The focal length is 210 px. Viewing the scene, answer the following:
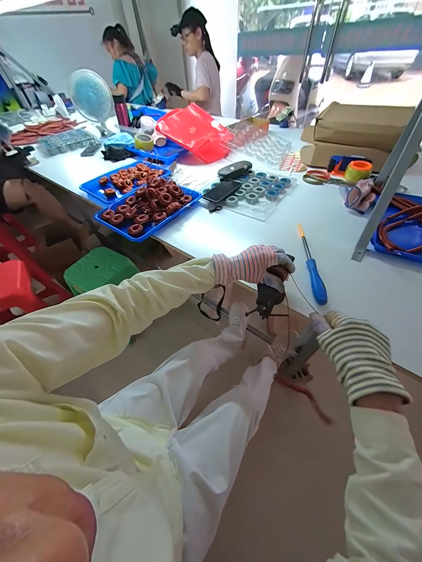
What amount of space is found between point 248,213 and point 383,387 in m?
0.612

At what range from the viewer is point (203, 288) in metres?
0.407

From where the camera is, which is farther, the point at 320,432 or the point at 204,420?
the point at 320,432

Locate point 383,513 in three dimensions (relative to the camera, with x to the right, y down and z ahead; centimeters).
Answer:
(16.8, 22.8, 20.3)

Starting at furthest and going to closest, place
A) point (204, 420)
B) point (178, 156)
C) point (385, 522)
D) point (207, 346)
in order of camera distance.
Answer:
point (178, 156)
point (207, 346)
point (204, 420)
point (385, 522)

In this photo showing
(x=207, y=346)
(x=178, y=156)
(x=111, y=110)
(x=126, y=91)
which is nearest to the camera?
(x=207, y=346)

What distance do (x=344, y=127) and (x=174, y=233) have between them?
78.9 cm

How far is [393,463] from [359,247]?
0.507m

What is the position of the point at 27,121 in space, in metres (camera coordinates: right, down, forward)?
(-1.552, -1.346, 1.750)

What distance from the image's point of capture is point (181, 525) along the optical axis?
0.385 m

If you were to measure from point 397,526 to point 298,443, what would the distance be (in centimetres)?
85.7

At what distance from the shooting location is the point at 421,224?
0.634 metres

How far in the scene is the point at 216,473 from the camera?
434 mm

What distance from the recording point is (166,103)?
5.638 feet

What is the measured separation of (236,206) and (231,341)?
0.525 m

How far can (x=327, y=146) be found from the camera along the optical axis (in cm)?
86.6

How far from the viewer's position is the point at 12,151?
3.504ft

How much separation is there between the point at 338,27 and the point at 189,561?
311.9 cm

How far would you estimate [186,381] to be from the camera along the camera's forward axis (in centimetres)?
56.8

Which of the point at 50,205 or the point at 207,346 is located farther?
the point at 50,205

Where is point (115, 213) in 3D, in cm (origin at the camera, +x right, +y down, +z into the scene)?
(-33.3, -23.4, 72.3)

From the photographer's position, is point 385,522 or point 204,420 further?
point 204,420

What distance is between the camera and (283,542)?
2.036 ft
